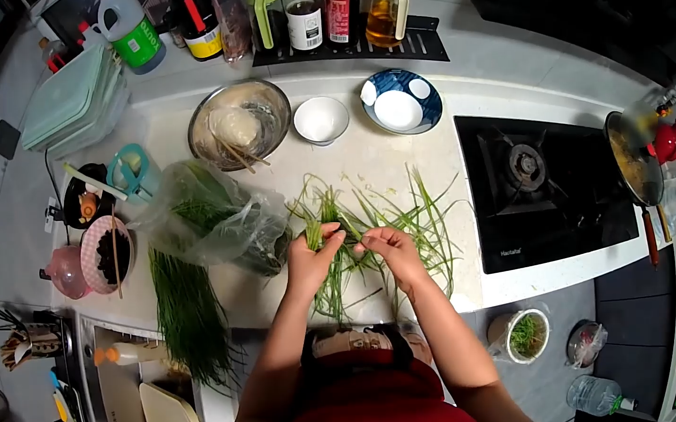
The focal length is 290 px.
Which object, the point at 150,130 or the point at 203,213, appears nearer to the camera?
the point at 203,213

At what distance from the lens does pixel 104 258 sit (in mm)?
590

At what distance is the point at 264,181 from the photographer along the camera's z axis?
69.0 centimetres

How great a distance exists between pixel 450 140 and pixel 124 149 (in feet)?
2.917

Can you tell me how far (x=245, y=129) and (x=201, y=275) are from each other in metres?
0.371

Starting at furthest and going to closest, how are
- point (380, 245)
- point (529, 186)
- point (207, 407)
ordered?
point (529, 186), point (207, 407), point (380, 245)

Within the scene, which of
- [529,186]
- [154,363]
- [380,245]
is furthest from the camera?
[154,363]

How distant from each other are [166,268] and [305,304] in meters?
0.391

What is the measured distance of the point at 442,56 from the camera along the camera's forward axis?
520mm

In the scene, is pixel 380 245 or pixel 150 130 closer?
pixel 380 245

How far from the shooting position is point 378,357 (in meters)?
0.441

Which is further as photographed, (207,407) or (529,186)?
(529,186)

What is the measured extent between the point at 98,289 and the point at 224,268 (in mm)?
370

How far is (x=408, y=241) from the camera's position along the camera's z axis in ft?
1.465

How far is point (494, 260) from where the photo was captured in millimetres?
639

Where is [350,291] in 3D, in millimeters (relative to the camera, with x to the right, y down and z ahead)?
(28, 174, 617)

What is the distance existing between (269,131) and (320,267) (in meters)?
0.449

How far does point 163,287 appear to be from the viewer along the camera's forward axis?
21.80 inches

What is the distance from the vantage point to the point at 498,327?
49.81 inches

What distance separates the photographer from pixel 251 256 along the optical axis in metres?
0.541

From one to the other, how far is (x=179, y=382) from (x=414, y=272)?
829 millimetres

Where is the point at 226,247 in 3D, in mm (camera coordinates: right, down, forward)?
(-202, 68, 500)

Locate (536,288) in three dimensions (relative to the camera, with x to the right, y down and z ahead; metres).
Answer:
(0.520, 0.207, 0.617)
